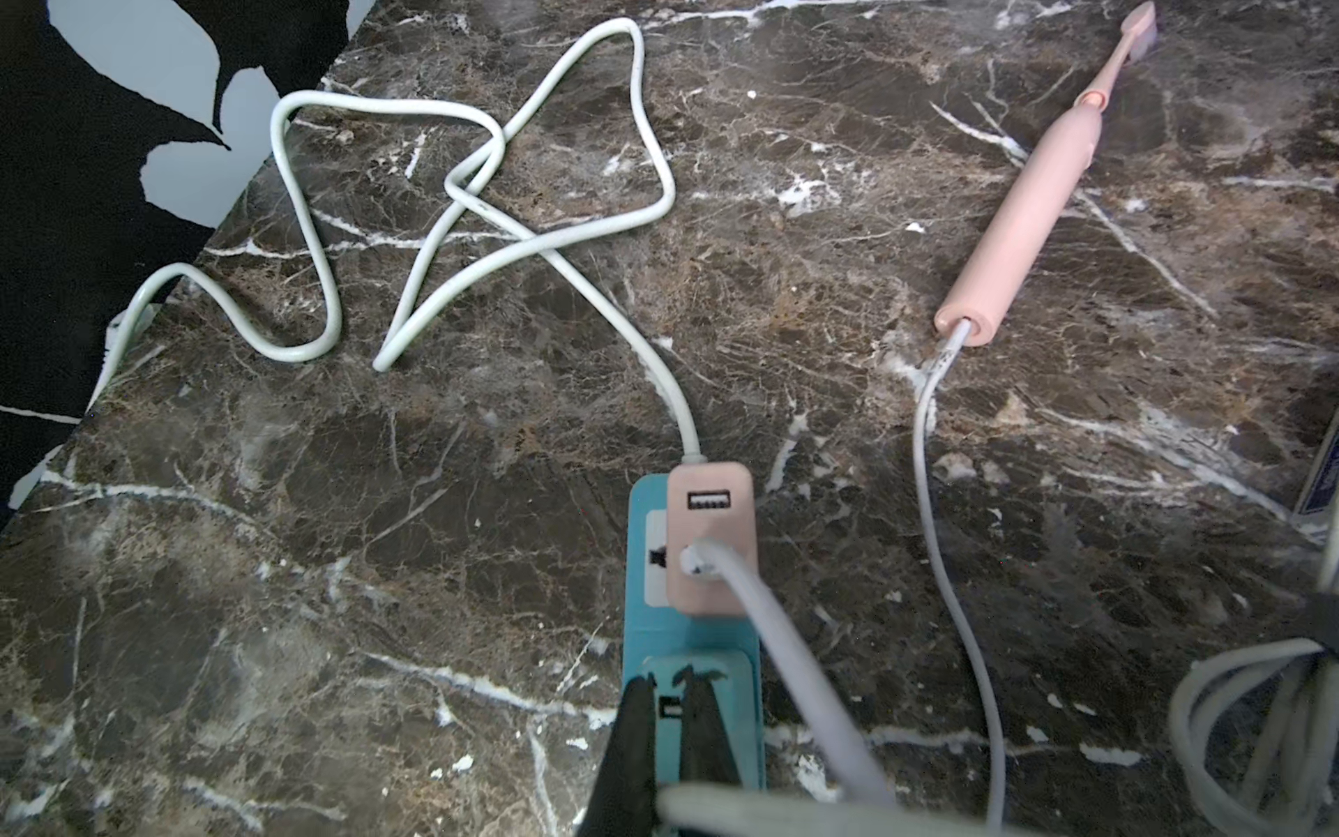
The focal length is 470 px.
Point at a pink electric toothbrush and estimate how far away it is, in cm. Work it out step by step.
Position in the image: (997, 268)
Opposite edges: (1029, 158), (1075, 185)
Apparent span = sqrt((1075 - 1029)^2 + (185 - 158)^2) = 53 px
Real span: about 2.4 cm
Depth = focal length * real span / apparent span = 470 * 2.4 / 53 = 21.3 cm
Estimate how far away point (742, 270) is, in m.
0.25
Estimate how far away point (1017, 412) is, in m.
0.21
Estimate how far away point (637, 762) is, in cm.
6.9
